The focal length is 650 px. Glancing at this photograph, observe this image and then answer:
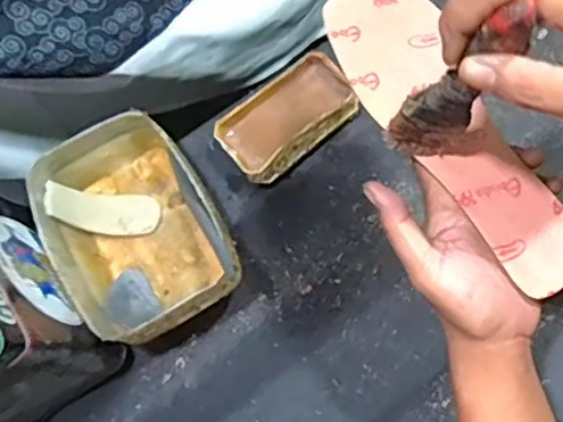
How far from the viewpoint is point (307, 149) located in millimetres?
615

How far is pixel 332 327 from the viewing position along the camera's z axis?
0.597 m

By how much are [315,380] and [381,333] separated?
6.8 cm

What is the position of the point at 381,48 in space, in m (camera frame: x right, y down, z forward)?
(0.066, -0.105, 0.417)

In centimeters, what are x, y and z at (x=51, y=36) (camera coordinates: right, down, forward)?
(-21.2, -17.1, 71.3)

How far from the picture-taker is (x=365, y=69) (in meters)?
0.411

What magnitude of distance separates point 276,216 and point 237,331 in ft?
0.370

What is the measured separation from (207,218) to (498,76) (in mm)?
351

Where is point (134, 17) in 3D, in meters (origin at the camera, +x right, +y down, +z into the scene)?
(-0.145, -0.206, 0.749)

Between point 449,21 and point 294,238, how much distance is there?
0.400 m

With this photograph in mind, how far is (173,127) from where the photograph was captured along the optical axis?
987mm

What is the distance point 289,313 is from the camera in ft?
2.067

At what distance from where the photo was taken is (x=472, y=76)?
10.79 inches

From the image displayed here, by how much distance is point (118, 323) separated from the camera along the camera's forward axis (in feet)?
2.004

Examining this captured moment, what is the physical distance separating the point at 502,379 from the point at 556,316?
0.208 metres

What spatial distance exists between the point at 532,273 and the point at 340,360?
0.241 meters

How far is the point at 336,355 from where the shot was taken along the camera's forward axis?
0.583 metres

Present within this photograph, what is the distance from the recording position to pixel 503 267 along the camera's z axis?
380 mm
